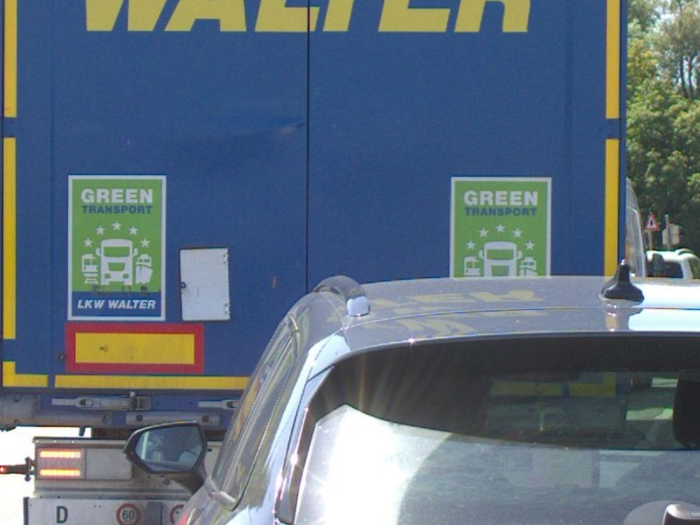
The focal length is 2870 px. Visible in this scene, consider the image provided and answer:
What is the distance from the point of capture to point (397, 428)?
4607 millimetres

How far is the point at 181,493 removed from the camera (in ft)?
23.3

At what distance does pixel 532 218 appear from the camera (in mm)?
11475

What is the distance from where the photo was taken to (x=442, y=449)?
453 centimetres

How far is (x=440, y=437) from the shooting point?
180 inches

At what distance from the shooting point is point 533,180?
11.4 metres

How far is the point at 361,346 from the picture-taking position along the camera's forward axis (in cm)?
501
